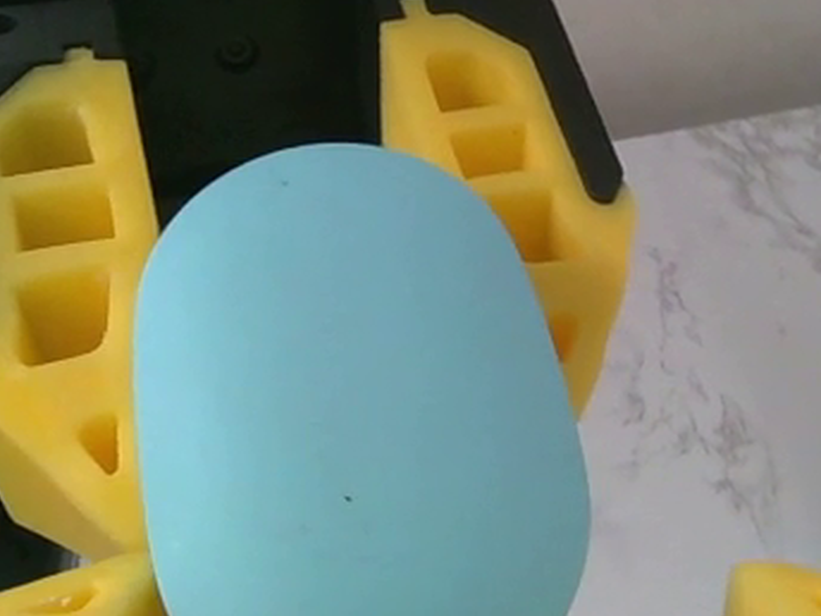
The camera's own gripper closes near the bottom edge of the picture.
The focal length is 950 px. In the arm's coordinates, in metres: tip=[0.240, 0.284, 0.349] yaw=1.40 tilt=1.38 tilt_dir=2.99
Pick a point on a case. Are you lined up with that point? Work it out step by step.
Case: pixel (359, 473)
Where the gripper would land, going straight down: (457, 599)
Error right in the picture ≈ -0.007 m
Error up in the picture ≈ 0.000 m
Picture right, in the arm's axes = (cos(yaw), sin(yaw)) = (cos(1.40), sin(1.40)) = (0.170, 0.985)
Picture up, in the arm's axes = (-sin(yaw), cos(yaw)) = (-0.985, 0.170)
Move = error right * picture right + error up * picture up = -0.007 * (0.170, 0.985) + 0.000 * (-0.985, 0.170) = (-0.001, -0.007) m
New position = tip + move = (0.240, 0.284) + (-0.001, -0.007) = (0.239, 0.277) m
Distance to move = sqrt((-0.001)^2 + (-0.007)^2) = 0.007 m
Lined up (within 0.02 m)? 0.007 < 0.02, so yes
